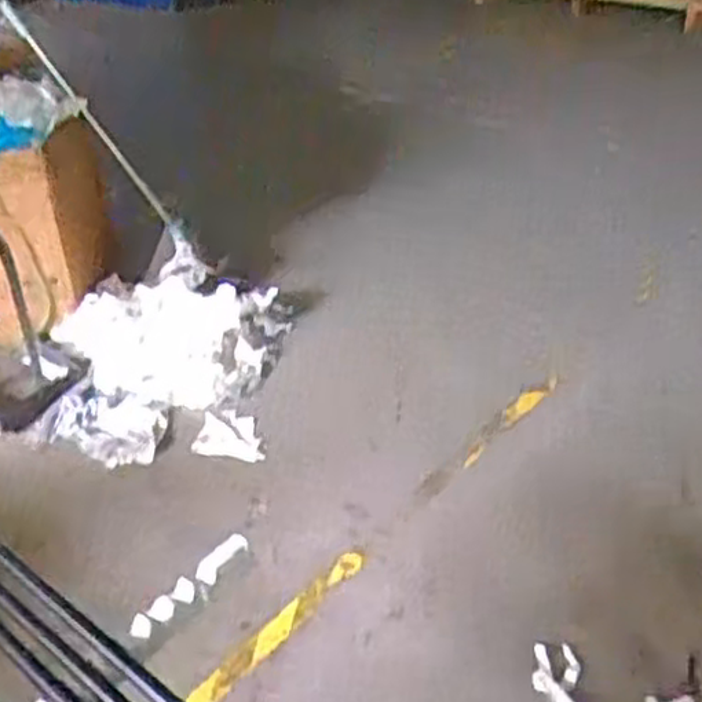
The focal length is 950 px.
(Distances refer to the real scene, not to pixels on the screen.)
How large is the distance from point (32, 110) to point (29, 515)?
0.93 meters

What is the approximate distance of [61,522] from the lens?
2073 millimetres

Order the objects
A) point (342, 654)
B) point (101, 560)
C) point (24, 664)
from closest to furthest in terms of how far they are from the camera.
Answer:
1. point (24, 664)
2. point (342, 654)
3. point (101, 560)

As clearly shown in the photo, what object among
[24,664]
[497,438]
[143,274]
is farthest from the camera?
[143,274]

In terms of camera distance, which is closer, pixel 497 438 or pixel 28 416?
pixel 497 438

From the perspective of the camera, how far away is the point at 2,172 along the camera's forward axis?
2130 millimetres

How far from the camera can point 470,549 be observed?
1.76 meters

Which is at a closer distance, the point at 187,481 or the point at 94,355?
the point at 187,481

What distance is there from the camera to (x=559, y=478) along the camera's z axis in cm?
189.8

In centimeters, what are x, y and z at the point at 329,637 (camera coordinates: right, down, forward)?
(-3.7, 47.2, 160.1)

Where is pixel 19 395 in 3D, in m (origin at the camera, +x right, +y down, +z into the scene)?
(-0.753, 0.102, 2.141)

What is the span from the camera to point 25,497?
2.07 metres

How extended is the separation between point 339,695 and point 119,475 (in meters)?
0.75

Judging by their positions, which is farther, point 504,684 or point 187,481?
point 187,481

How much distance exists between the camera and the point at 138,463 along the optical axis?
2.03m

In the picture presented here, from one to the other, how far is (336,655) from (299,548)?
0.22 meters

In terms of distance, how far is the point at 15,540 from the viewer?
2.06 metres

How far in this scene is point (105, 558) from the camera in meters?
2.07

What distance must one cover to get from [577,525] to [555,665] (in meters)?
0.38

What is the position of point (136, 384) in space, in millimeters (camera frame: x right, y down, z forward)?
(-492, 77, 2173)

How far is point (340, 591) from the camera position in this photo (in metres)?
1.65

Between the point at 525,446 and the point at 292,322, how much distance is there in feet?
2.22

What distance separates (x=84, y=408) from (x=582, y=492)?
3.529ft
